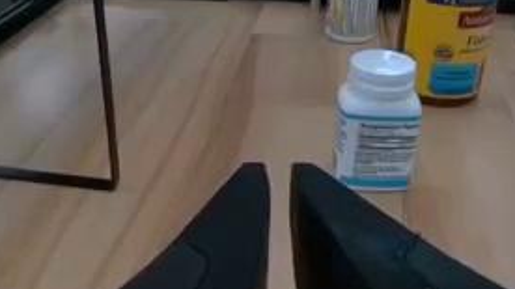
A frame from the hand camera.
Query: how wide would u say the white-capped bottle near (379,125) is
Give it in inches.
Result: It measures about 1.9 in.
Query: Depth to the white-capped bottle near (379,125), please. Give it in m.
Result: Depth: 0.364 m.
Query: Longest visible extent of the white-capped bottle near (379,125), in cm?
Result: Maybe 9.0 cm.
